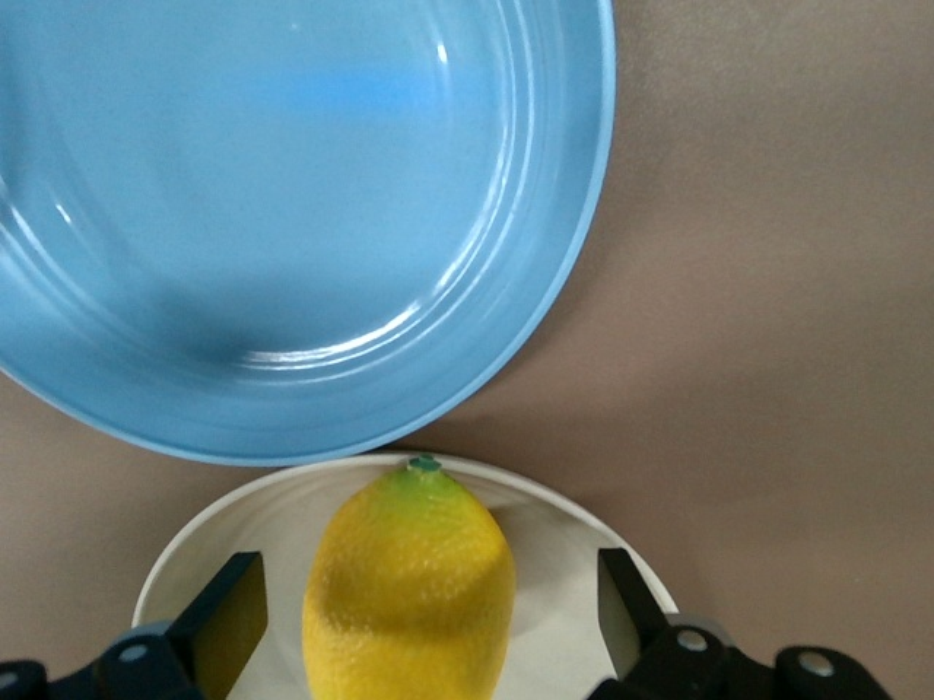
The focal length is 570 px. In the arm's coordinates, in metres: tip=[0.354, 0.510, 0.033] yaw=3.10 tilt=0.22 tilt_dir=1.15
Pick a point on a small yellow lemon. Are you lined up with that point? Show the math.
Small yellow lemon: at (409, 589)
Spot straight below the gripper: (433, 557)
Gap right in the picture ≈ -0.004 m
Gap up in the picture ≈ 0.005 m (as if seen from straight overhead; perspective puts the point's pixel below the landing spot)
Picture right, in the arm's axes = (cos(yaw), sin(yaw)) = (cos(3.10), sin(3.10)) = (-0.999, 0.042)
Picture up, in the arm's axes = (-sin(yaw), cos(yaw)) = (-0.042, -0.999)
Move = gap right * picture right + gap up * picture up = -0.004 * (-0.999, 0.042) + 0.005 * (-0.042, -0.999) = (0.004, -0.005) m
Goal = tip + move = (0.354, 0.510) + (0.004, -0.005) = (0.358, 0.505) m
Length of the move = sqrt(0.004^2 + (-0.005)^2) = 0.006 m
Lined up (within 0.02 m)? 0.006 < 0.02, so yes
